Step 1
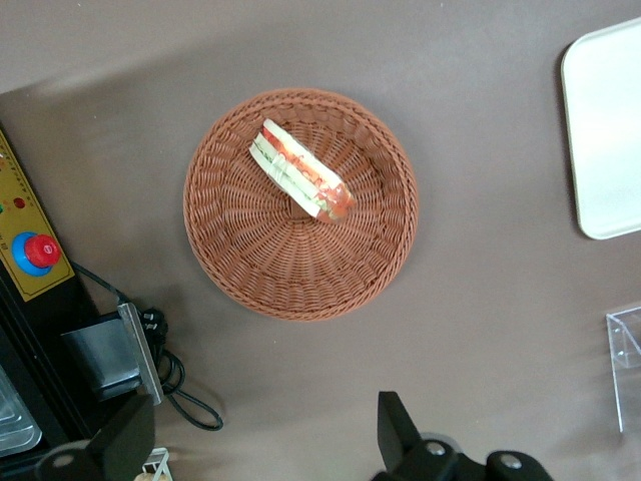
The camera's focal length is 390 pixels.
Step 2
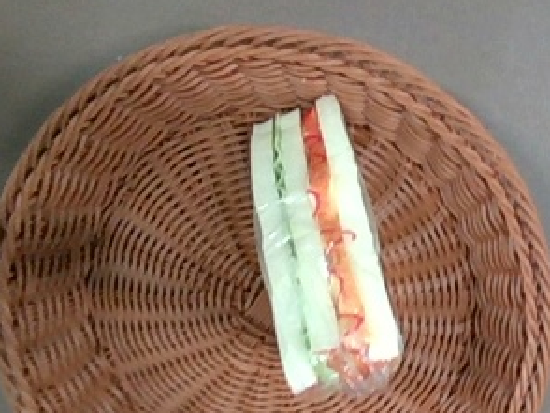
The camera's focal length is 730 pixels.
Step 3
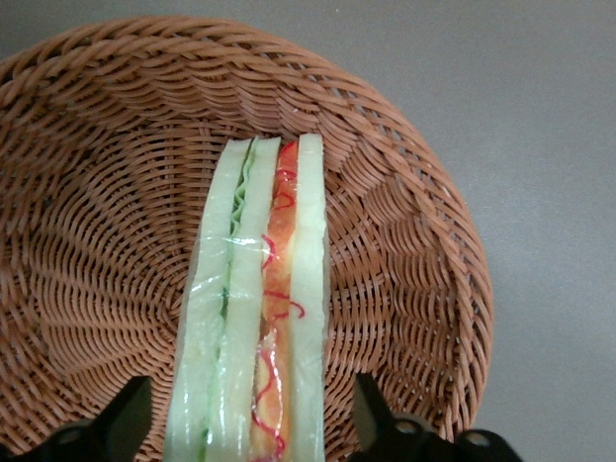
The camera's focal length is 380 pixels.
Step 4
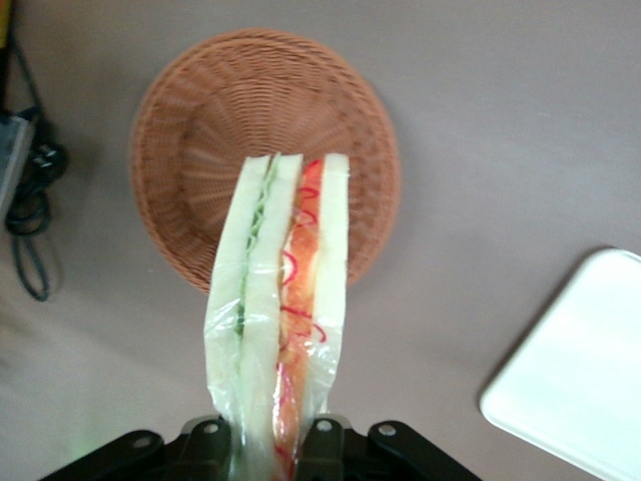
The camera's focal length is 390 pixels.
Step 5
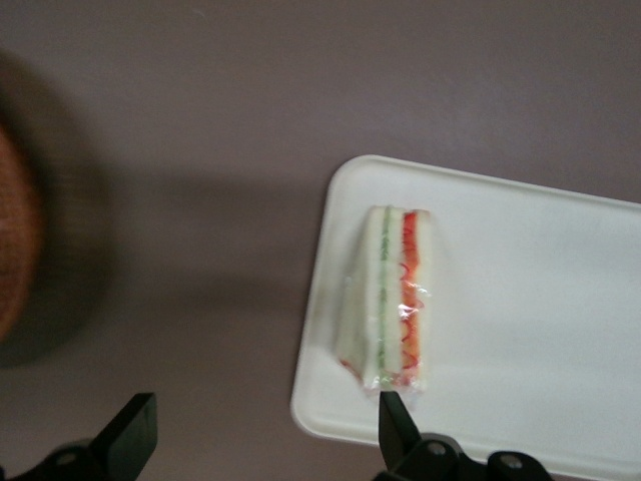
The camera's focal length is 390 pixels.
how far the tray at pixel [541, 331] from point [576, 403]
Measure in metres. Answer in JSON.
{"value_m": 0.086}
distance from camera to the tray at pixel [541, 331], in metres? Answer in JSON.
{"value_m": 0.354}
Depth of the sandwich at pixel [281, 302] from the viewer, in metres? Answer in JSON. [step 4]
{"value_m": 0.134}
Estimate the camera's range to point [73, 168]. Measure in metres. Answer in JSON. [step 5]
{"value_m": 0.328}
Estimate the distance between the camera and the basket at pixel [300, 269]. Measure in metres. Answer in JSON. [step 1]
{"value_m": 0.553}
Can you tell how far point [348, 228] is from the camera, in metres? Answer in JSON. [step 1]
{"value_m": 0.535}
